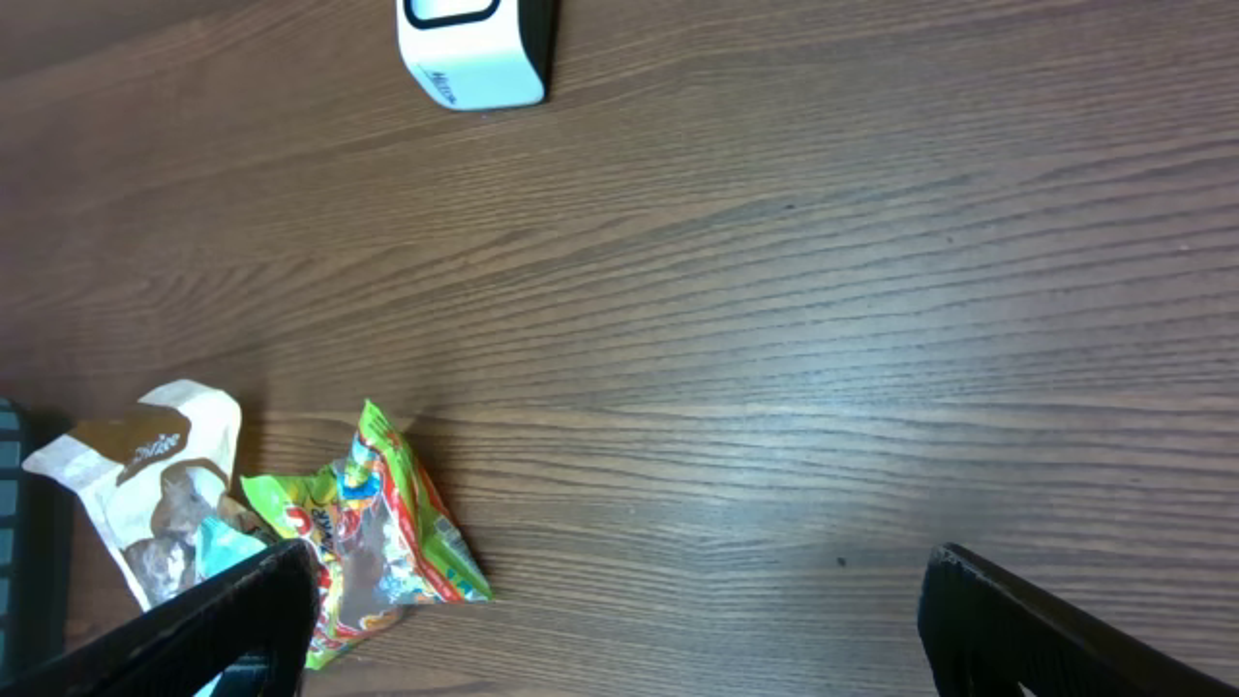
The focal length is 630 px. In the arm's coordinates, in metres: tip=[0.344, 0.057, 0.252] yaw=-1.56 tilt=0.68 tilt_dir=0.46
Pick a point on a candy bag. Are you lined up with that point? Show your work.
Candy bag: pixel (378, 533)
Where the gripper would land if it went straight down: (772, 490)
Gap right in the image ≈ -0.223 m
Gap up in the image ≈ -0.030 m
Image right, in the arm's axes = (cos(yaw), sin(yaw)) = (cos(-1.56), sin(-1.56)) = (0.011, -1.000)
Image up, in the arm's axes = (-sin(yaw), cos(yaw)) = (1.000, 0.011)
Move = gap right * image right + gap up * image up = -0.223 * (0.011, -1.000) + (-0.030) * (1.000, 0.011) = (-0.032, 0.223) m
Goal = tip + move = (0.344, 0.057) + (-0.032, 0.223) = (0.312, 0.280) m
Distance to move = sqrt((-0.032)^2 + 0.223^2) = 0.225 m
Lined up (within 0.02 m)? 0.225 >= 0.02, so no
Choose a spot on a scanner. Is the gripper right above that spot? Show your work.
Scanner: pixel (475, 47)
Where the gripper would land if it went straight down: (772, 490)
Gap right in the image ≈ -0.166 m
Gap up in the image ≈ 0.266 m
Image right, in the arm's axes = (cos(yaw), sin(yaw)) = (cos(-1.56), sin(-1.56)) = (0.011, -1.000)
Image up, in the arm's axes = (-sin(yaw), cos(yaw)) = (1.000, 0.011)
Move = gap right * image right + gap up * image up = -0.166 * (0.011, -1.000) + 0.266 * (1.000, 0.011) = (0.264, 0.169) m
Goal = tip + move = (0.344, 0.057) + (0.264, 0.169) = (0.608, 0.226) m
Distance to move = sqrt(0.264^2 + 0.169^2) = 0.313 m
Lined up (within 0.02 m)? 0.313 >= 0.02, so no
